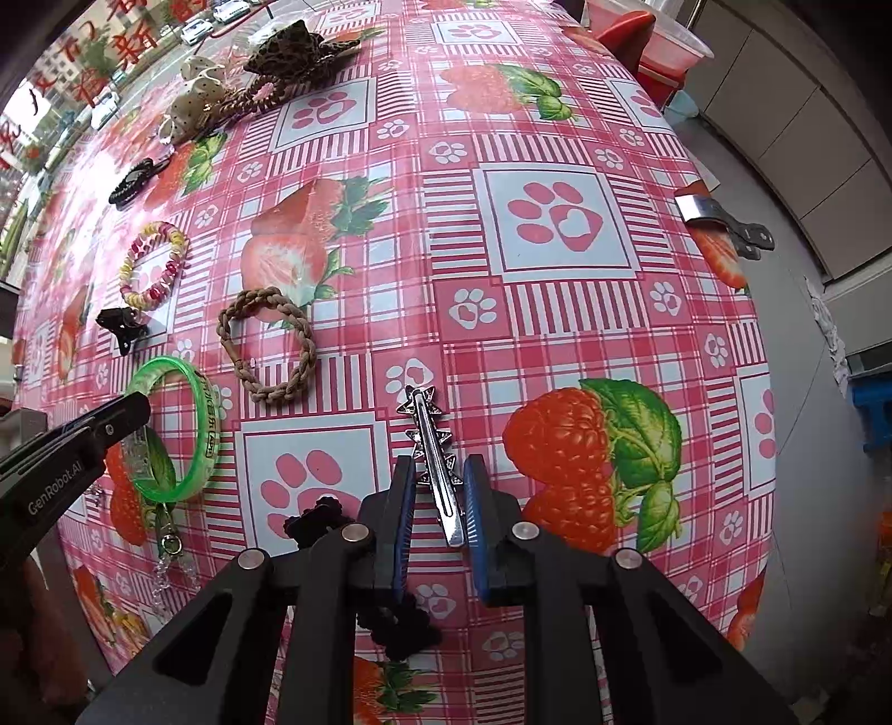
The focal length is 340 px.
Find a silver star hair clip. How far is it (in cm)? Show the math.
Position in the image: (432, 446)
Edge pixels: (412, 386), (463, 545)
Size in the image = √((463 - 412)² + (545 - 386)²) = 167 px
Actual size ≈ 6.5 cm
Depth = focal length · actual size / size in the image = 340 · 6.5 / 167 = 13.2 cm
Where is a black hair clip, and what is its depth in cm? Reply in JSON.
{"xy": [324, 516], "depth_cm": 12.0}
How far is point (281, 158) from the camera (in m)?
0.168
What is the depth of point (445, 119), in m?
0.162
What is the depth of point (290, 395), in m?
0.136
